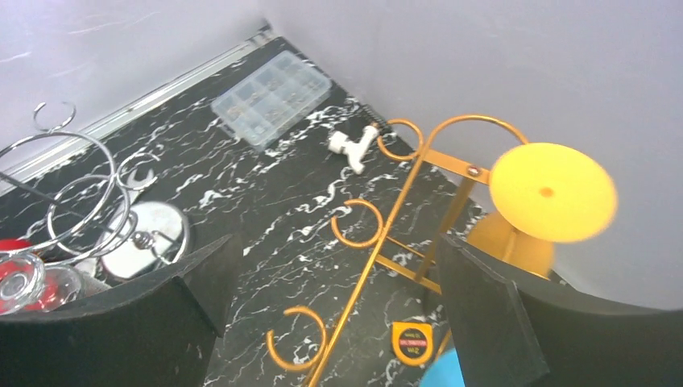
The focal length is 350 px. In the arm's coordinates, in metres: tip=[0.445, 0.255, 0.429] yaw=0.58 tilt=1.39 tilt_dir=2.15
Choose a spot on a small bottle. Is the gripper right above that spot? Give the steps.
Small bottle: pixel (39, 288)
Where the gripper would land: (337, 348)
Offset right in the image ≈ -0.252 m
Offset up in the image ≈ 0.023 m
Image right, in the arm's axes = (cos(yaw), sin(yaw)) = (cos(0.58), sin(0.58)) = (0.836, 0.548)
Image up, in the arm's axes = (-sin(yaw), cos(yaw)) = (-0.548, 0.836)
Move = offset right × image right + offset up × image up = -0.252 × (0.836, 0.548) + 0.023 × (-0.548, 0.836) = (-0.223, -0.119) m
New position = tip + move = (0.445, 0.255) + (-0.223, -0.119) = (0.222, 0.136) m
Length of the move = √((-0.223)² + (-0.119)²) = 0.253 m
Lined up (within 0.02 m)? 0.253 ≥ 0.02, so no
